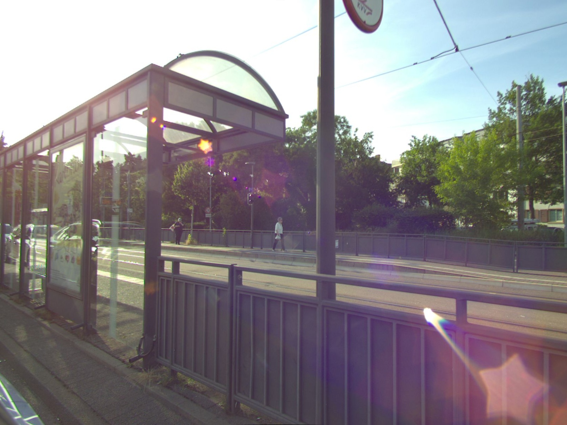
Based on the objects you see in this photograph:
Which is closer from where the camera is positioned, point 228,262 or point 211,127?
point 211,127

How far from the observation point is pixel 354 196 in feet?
109

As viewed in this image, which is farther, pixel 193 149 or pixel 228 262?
pixel 228 262

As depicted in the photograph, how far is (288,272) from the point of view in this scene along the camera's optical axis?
1171 cm

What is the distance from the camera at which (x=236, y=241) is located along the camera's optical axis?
20031mm

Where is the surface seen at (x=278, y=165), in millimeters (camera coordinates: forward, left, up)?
(29349, 406, 3768)

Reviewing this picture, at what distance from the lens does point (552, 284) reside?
27.7ft

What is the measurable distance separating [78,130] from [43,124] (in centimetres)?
139

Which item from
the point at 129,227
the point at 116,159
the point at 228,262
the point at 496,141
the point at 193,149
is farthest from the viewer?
the point at 129,227

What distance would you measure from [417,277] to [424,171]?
23297 millimetres

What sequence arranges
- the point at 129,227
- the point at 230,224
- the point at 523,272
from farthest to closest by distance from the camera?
the point at 129,227 → the point at 230,224 → the point at 523,272

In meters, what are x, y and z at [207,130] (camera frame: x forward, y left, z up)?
(5.13, 1.10, 1.16)

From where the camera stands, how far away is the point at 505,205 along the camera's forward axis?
22.3 m

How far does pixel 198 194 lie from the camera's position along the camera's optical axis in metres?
21.4

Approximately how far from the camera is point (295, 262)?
44.5 ft

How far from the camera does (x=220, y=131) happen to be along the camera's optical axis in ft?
17.2

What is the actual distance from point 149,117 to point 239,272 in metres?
9.04

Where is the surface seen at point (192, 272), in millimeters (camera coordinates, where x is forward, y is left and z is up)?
(11610, 3000, -1919)

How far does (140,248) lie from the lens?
21498 millimetres

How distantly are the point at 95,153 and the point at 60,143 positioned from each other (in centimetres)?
131

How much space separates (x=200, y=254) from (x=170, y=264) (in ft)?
11.7

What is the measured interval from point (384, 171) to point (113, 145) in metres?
32.9
